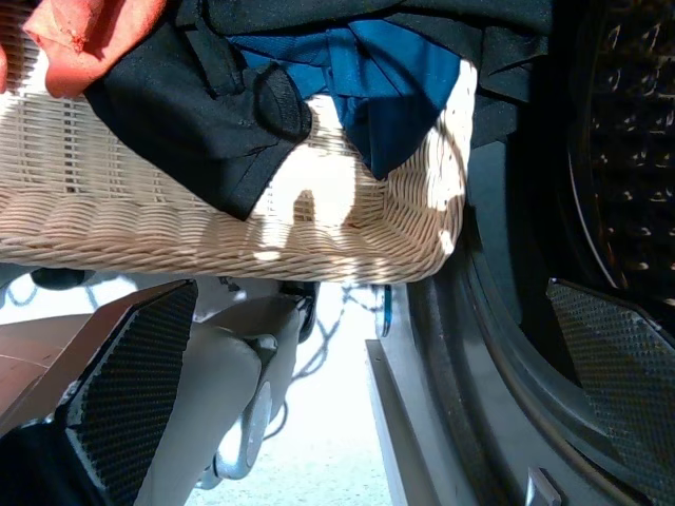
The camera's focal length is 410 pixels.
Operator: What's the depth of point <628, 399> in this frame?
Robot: 8.1 centimetres
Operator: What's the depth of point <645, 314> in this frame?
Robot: 7.5 centimetres
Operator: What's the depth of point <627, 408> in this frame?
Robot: 8.1 centimetres
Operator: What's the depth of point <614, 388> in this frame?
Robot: 8.4 centimetres
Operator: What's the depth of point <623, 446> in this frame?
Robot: 8.3 centimetres
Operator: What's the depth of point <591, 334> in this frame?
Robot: 9.0 centimetres
